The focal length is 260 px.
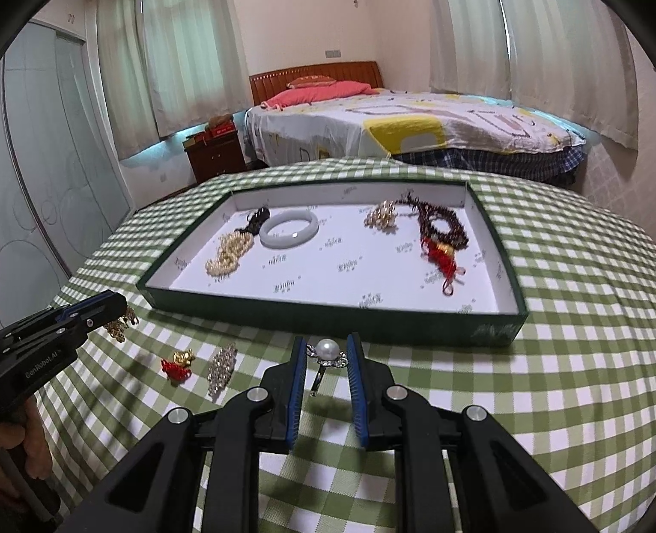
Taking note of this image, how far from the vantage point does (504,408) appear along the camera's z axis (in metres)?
0.115

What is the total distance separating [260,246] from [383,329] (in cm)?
18.0

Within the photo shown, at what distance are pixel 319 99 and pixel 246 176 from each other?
1.680 m

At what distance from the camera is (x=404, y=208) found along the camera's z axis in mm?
309

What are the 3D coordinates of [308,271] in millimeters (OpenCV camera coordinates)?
(-17, 4, 241)

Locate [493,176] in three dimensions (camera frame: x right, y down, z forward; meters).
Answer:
(0.329, -0.184, 0.426)

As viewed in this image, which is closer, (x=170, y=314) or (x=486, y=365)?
(x=486, y=365)

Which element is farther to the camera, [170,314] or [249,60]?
[249,60]

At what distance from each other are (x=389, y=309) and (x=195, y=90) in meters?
2.556

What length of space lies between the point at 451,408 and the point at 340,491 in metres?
0.079

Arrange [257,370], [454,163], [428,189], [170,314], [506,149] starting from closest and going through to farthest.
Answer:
[257,370], [170,314], [428,189], [454,163], [506,149]

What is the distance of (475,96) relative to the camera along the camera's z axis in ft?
4.428

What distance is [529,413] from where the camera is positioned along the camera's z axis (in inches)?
4.15

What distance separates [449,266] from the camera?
0.205 m

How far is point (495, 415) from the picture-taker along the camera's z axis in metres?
0.113

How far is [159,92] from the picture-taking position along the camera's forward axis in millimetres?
1538

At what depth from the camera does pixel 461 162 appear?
598 mm

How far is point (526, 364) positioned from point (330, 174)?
39.9cm

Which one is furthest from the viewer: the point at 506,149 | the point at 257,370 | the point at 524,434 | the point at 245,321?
the point at 506,149

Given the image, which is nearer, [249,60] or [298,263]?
[298,263]

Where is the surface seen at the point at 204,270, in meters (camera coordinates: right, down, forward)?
(-0.138, 0.004, 0.269)

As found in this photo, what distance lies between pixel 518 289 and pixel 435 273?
80 mm

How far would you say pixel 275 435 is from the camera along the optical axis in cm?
5.9
